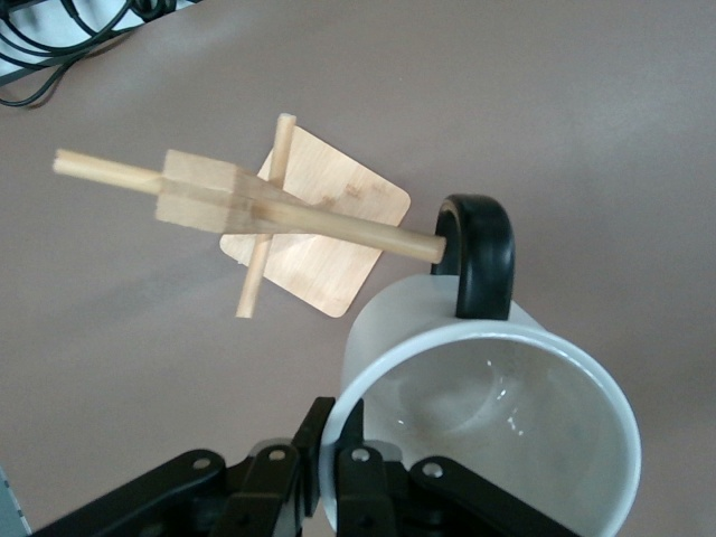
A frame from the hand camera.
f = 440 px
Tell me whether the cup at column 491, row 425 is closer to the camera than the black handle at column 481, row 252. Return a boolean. false
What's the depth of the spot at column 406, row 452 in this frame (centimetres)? 19 cm
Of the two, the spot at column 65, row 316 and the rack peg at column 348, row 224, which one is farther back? the spot at column 65, row 316
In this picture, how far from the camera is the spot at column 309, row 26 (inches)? 19 in
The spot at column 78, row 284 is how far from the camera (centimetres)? 50 cm
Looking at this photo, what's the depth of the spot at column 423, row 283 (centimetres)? 17 cm
